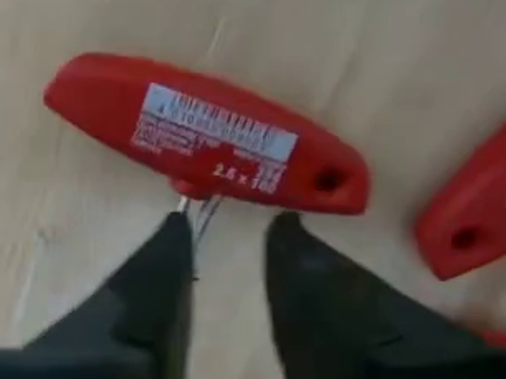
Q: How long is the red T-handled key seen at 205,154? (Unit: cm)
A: Roughly 7.2 centimetres
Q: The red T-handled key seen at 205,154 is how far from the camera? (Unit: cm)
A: Roughly 11.1 centimetres
